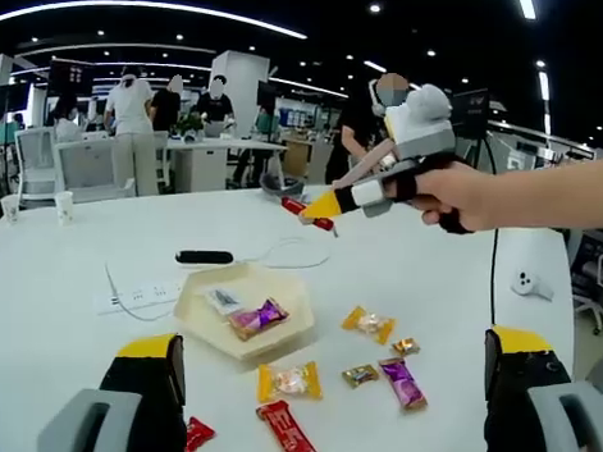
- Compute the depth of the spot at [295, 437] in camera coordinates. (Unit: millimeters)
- Close to 207 mm.
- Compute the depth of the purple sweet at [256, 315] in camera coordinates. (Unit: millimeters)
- Close to 368 mm.
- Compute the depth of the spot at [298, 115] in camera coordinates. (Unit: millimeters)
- Close to 5650 mm.
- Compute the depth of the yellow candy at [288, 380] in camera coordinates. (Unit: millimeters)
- Close to 273 mm.
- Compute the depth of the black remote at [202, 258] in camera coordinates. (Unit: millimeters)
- Close to 520 mm.
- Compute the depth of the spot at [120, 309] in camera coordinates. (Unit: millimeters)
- Close to 346 mm.
